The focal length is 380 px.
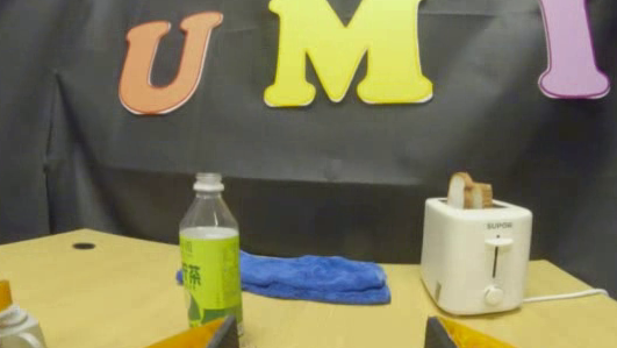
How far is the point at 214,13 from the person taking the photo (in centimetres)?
90.7

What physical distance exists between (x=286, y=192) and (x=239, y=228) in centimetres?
15.1

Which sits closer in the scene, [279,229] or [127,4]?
[279,229]

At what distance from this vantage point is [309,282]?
1.862 feet

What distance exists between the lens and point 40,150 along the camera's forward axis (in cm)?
100.6

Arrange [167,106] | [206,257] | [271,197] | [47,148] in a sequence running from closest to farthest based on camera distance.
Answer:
[206,257] < [271,197] < [167,106] < [47,148]

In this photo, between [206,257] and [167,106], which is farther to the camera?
[167,106]

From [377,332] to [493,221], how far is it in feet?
0.699

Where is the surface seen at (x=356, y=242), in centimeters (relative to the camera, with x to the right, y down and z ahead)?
(9.5, 15.8, 73.9)

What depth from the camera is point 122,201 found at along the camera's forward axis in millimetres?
942

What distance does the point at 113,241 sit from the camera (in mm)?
861

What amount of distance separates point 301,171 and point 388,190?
18.4 cm

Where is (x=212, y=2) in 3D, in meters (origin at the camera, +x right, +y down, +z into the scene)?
(-0.279, -0.534, 0.917)

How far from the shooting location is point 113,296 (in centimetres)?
51.4

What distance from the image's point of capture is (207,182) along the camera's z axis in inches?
15.31

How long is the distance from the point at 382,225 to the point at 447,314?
0.287 m

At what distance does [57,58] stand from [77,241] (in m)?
0.761

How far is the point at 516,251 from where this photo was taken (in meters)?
0.408

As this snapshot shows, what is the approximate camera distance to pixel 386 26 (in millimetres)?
719

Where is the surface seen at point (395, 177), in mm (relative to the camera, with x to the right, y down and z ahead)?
(166, 8, 696)

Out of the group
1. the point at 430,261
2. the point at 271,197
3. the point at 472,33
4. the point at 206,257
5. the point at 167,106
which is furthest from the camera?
the point at 167,106

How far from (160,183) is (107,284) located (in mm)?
383

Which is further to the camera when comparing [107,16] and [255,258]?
[107,16]
